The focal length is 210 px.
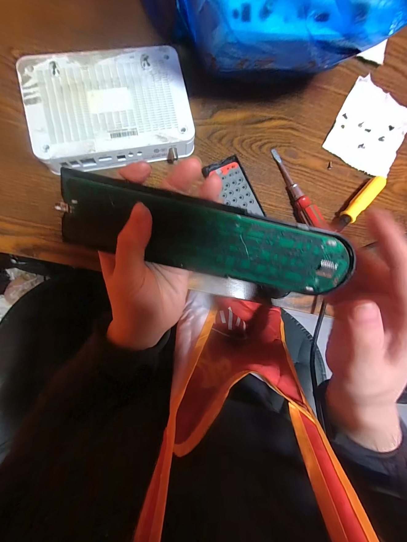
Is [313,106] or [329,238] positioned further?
[313,106]

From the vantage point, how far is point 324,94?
1.034 feet

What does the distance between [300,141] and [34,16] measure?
0.371 m

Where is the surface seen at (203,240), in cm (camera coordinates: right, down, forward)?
(0.0, -2.1, 14.3)

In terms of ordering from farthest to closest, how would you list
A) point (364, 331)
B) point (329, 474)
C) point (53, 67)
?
point (53, 67) > point (329, 474) > point (364, 331)

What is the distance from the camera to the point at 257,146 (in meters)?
0.296

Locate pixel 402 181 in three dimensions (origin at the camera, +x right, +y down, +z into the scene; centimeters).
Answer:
(29.8, -13.3, 32.1)

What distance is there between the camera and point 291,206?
0.974 ft

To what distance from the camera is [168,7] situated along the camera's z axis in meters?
0.261

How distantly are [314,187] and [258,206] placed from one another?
0.092 meters

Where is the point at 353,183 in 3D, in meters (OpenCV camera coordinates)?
(0.218, -0.127, 0.311)

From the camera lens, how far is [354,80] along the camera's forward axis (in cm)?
31.6

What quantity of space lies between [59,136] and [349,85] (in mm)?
401

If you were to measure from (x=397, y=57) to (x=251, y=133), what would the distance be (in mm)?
272

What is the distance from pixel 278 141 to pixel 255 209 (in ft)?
0.350

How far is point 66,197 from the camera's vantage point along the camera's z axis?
0.138 meters

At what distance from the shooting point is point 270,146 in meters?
0.298

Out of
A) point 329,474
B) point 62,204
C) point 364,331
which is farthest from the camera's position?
point 329,474

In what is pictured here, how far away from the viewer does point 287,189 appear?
29.7 centimetres

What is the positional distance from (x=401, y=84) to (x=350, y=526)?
0.527 m

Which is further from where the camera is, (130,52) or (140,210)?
(130,52)

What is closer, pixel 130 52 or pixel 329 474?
pixel 329 474

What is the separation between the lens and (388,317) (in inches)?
5.51
